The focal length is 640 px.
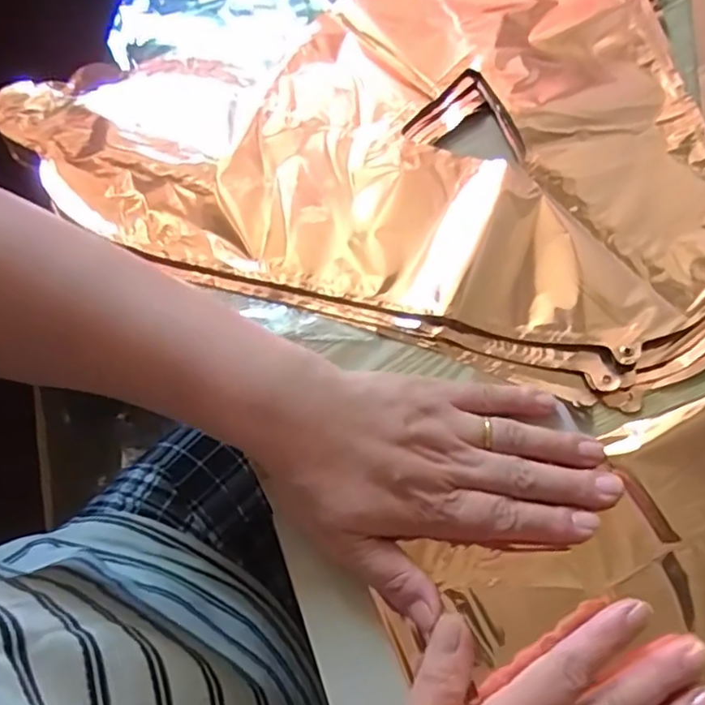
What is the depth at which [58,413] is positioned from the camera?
92.2 centimetres

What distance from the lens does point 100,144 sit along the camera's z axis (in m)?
0.408

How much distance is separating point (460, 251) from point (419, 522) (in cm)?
15.2

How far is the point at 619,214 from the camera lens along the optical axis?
1.152 ft

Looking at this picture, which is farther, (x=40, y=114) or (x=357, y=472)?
(x=40, y=114)

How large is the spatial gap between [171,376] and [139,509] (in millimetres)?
250

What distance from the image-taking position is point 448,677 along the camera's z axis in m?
0.255

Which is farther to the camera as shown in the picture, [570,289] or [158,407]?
[570,289]

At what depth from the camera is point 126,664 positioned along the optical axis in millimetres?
295

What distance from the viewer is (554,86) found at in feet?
1.274

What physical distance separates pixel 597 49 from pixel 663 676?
1.162 feet

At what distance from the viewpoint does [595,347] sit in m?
0.324

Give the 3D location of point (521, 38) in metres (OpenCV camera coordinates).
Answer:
(0.109, -0.199, 0.407)

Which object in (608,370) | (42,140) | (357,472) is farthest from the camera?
(42,140)

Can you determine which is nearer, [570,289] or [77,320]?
[77,320]

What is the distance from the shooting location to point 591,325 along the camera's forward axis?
0.329m

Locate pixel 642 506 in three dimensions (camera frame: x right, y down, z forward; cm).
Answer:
(14.0, 7.5, 29.3)

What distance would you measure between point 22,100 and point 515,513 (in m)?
0.383

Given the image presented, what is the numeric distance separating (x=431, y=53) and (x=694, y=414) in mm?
273

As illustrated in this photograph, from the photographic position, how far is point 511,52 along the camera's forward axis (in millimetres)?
403

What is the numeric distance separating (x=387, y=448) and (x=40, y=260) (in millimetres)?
171

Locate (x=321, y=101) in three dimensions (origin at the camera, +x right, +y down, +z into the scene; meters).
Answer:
(-0.017, -0.155, 0.407)

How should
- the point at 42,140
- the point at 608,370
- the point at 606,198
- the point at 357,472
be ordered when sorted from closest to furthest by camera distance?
the point at 357,472 → the point at 608,370 → the point at 606,198 → the point at 42,140
